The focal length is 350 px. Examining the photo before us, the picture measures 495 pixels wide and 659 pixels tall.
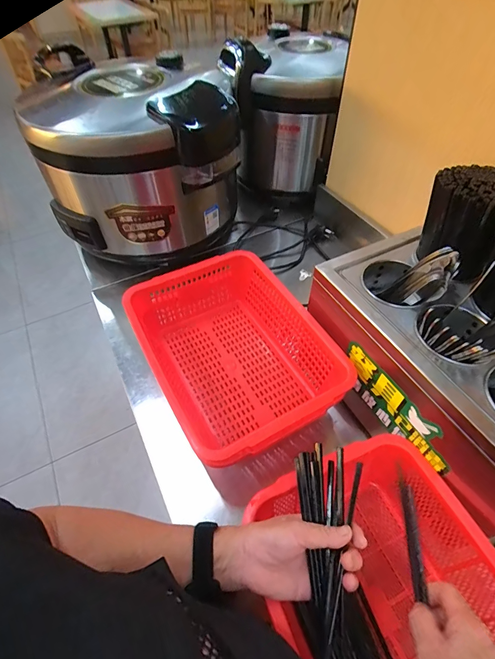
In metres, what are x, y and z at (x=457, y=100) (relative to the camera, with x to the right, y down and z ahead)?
(0.343, -0.375, 0.568)

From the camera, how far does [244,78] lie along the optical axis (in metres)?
0.797

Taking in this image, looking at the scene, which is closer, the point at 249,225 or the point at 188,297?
the point at 188,297

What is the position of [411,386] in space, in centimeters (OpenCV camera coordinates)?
(22.3, 7.8, 47.2)

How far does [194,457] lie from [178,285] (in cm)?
33.2

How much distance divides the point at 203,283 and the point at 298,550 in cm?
46.8

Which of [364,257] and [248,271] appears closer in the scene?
[364,257]

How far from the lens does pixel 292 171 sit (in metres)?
0.989

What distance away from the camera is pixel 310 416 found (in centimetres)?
48.3

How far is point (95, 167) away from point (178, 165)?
0.157 m

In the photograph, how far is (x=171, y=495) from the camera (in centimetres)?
65.7

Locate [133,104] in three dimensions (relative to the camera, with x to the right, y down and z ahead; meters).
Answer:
(-0.252, -0.496, 0.764)

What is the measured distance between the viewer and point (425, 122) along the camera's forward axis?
0.635m

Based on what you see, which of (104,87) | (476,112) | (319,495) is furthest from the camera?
(104,87)

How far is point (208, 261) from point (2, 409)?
5.058 feet

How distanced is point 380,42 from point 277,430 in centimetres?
70.0

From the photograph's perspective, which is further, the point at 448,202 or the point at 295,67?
the point at 295,67

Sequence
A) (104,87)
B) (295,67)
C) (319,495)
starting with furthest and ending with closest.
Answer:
1. (295,67)
2. (104,87)
3. (319,495)

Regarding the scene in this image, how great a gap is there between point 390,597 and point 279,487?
0.204 meters

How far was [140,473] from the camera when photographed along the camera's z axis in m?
1.285

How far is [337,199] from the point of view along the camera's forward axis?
93.2 centimetres

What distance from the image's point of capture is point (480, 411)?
40.8 centimetres

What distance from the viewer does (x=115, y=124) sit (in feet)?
2.571
